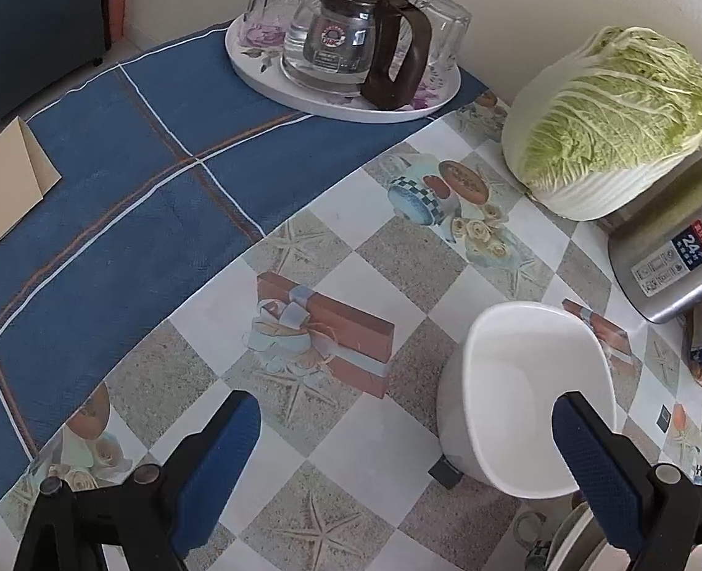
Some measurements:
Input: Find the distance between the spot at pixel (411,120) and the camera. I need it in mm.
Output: 339 millimeters.
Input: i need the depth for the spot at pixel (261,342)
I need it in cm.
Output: 21.6 centimeters.
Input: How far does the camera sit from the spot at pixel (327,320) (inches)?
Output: 9.1 inches.
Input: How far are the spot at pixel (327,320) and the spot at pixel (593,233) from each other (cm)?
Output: 30.6 centimeters.
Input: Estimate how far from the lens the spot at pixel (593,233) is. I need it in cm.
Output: 34.4 centimeters.
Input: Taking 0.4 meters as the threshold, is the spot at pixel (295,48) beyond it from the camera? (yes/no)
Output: No.
